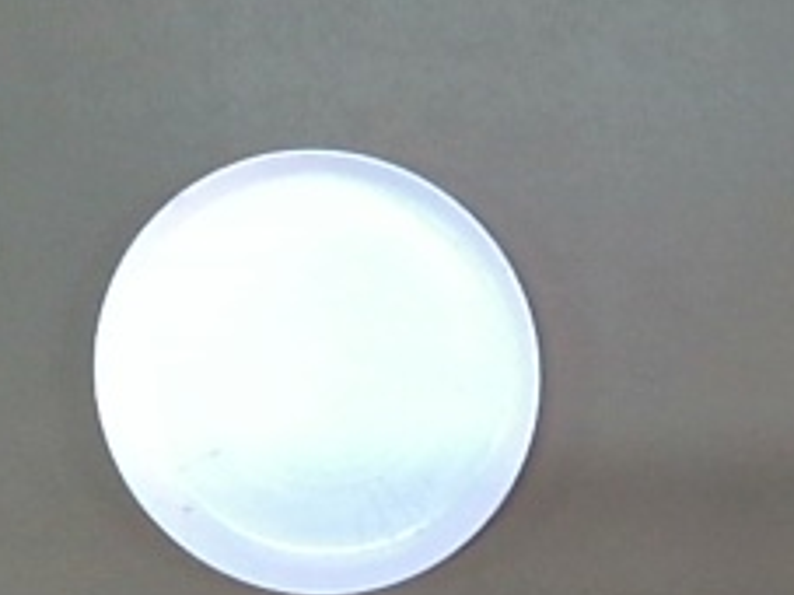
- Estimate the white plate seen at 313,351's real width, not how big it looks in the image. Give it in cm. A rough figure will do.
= 18
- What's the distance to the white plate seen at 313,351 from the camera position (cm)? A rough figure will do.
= 57
